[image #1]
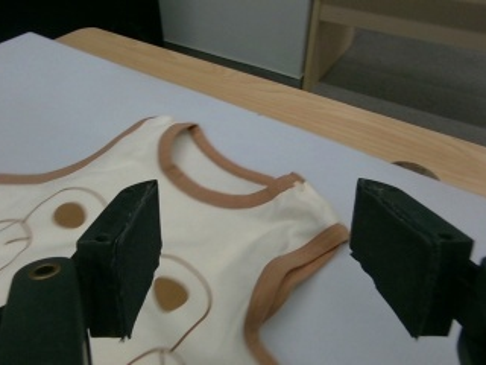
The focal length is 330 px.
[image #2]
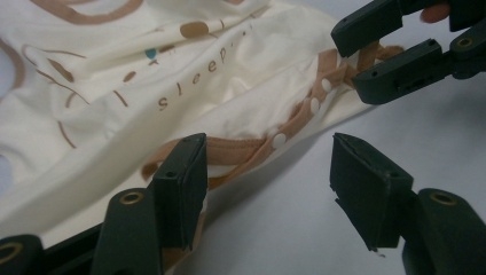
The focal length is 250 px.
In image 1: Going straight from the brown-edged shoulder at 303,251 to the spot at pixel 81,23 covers 1143 mm.
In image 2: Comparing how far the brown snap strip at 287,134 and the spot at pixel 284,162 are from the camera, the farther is the spot at pixel 284,162.
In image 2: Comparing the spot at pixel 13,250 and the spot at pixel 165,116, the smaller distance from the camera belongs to the spot at pixel 13,250.
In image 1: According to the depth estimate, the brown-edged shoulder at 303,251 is 218 mm from the camera.
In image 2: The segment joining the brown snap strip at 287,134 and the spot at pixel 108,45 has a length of 167 mm.
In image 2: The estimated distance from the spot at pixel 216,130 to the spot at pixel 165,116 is 51 mm.
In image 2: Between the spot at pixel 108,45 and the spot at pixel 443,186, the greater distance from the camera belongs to the spot at pixel 108,45.
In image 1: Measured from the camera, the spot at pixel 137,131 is 289 mm away.
